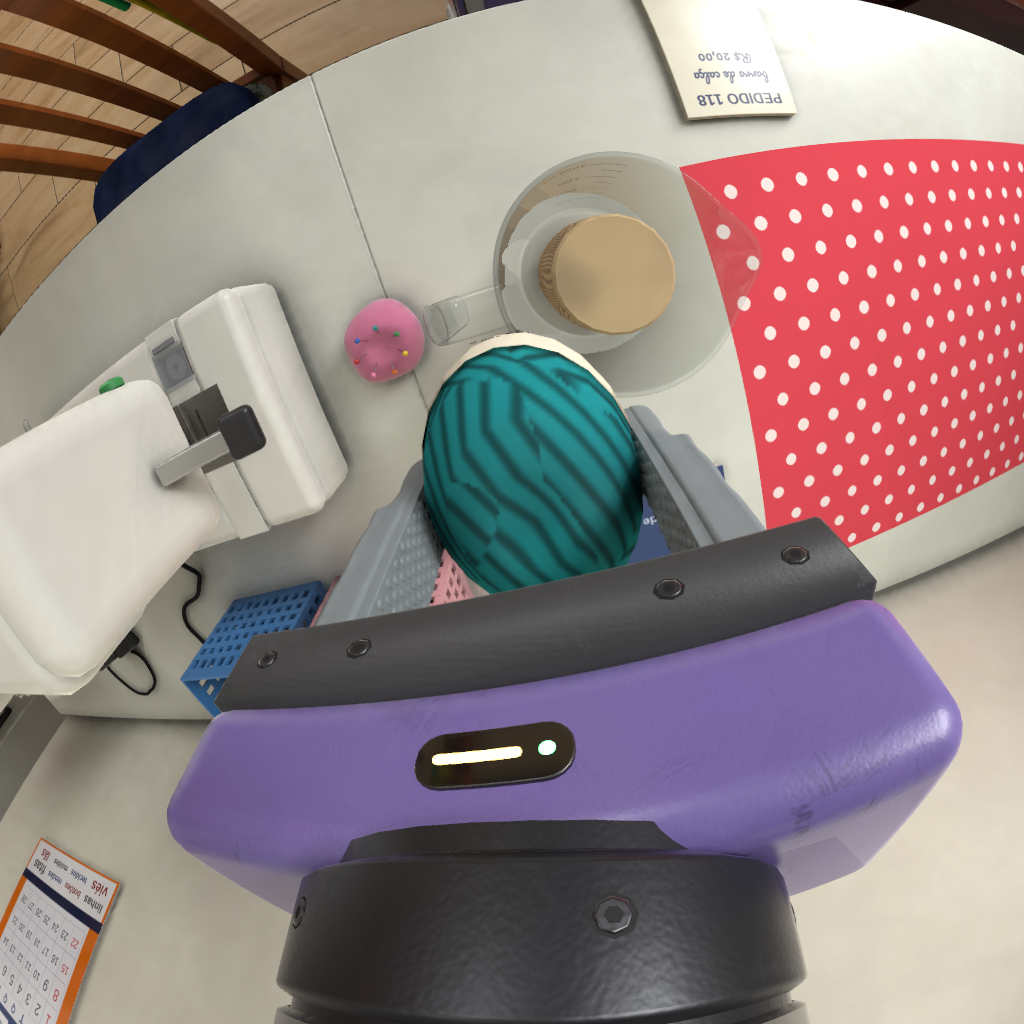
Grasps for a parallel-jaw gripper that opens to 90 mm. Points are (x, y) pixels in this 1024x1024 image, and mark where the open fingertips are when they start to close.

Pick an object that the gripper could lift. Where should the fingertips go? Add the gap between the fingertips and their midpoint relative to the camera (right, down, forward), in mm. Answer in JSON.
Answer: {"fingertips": [[365, 291], [413, 383]], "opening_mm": 82, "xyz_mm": [-93, -133, 341]}

